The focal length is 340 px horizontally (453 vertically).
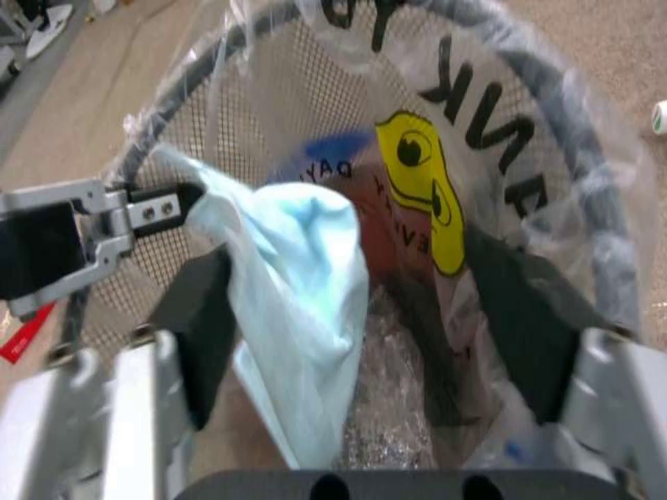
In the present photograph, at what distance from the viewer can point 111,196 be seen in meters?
0.196

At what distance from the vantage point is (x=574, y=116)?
12.2 cm

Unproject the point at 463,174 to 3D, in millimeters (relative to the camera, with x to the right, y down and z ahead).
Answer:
(71, -31, 184)

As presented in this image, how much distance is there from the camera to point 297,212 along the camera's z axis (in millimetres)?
152

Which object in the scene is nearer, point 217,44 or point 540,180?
point 540,180

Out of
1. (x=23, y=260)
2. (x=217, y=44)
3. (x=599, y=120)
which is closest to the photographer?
(x=599, y=120)

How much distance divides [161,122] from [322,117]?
10.8cm

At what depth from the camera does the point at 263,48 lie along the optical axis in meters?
0.217

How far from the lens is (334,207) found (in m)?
0.154

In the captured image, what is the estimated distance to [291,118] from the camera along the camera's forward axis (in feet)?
0.821

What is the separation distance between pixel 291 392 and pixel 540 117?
0.131 meters

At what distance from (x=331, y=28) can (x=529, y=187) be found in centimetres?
12.9

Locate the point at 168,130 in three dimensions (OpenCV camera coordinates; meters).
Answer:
(-0.108, -0.059, 0.220)

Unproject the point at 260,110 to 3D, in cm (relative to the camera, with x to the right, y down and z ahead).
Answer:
(-5.3, -7.5, 24.3)

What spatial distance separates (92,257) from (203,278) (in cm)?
12.1

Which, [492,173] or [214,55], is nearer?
[492,173]

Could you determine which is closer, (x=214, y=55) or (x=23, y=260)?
(x=23, y=260)

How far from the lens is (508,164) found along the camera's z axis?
0.155m

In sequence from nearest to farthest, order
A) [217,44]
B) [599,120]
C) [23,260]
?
1. [599,120]
2. [23,260]
3. [217,44]

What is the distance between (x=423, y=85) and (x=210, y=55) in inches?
5.19

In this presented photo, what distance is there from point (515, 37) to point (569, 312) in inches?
3.56

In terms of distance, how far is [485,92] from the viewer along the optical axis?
152 mm

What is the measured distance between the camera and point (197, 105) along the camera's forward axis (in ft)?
0.729
